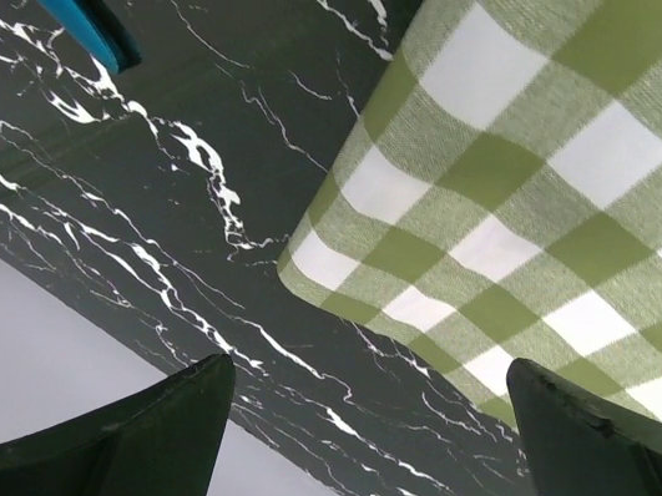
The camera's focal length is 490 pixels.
fingertip distance (the fabric at 545,193) = 3.1 inches
